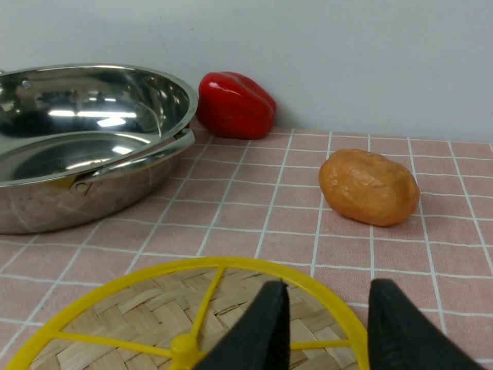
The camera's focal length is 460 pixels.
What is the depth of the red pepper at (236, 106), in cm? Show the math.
Real span ≈ 6.9 cm
Endpoints: (233, 138), (240, 74)
Span in pixels = √((240 − 233)² + (138 − 74)²) = 64 px
Distance = focal length × real span ÷ span in pixels = 460 × 6.9 ÷ 64 = 49.6 cm
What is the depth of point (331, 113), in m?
0.547
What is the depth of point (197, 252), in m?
0.362
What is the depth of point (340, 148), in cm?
51.3
